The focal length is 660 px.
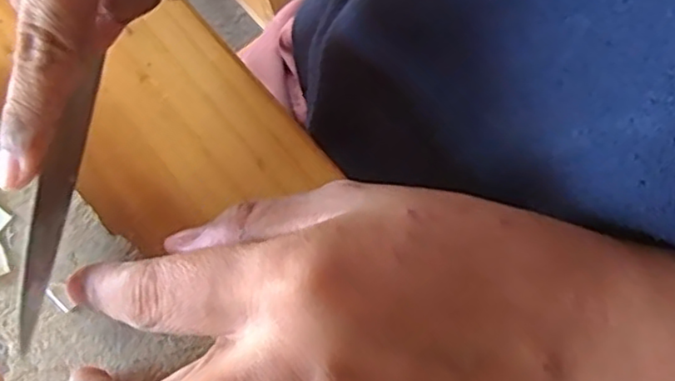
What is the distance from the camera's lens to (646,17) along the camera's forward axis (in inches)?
6.76

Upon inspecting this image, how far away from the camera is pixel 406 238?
16.7 centimetres

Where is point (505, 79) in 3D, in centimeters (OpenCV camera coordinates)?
(5.5, -3.6, 22.0)

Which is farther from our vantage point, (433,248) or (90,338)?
(90,338)

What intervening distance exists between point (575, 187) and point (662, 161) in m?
0.031

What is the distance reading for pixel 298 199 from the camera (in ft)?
0.647

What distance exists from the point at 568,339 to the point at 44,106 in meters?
0.155

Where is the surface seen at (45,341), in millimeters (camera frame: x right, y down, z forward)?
(-89, 46, 198)

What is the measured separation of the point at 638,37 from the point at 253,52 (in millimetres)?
246

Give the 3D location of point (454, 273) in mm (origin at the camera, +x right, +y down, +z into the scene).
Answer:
(29, 20, 165)

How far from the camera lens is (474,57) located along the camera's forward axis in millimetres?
228

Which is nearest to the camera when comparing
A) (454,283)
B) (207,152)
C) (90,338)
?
(454,283)

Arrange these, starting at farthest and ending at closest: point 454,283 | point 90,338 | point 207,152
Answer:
1. point 207,152
2. point 90,338
3. point 454,283

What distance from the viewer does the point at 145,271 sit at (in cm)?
17.0

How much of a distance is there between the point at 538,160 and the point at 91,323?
0.150m

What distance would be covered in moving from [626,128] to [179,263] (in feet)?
0.401

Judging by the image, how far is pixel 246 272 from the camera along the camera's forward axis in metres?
0.160

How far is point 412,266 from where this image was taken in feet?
0.537

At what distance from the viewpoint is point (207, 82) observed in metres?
0.245

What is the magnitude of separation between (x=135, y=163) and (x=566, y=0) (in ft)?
0.496

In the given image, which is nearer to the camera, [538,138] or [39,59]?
[39,59]

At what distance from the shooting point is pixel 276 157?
23.5 centimetres

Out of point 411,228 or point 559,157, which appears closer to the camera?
point 411,228
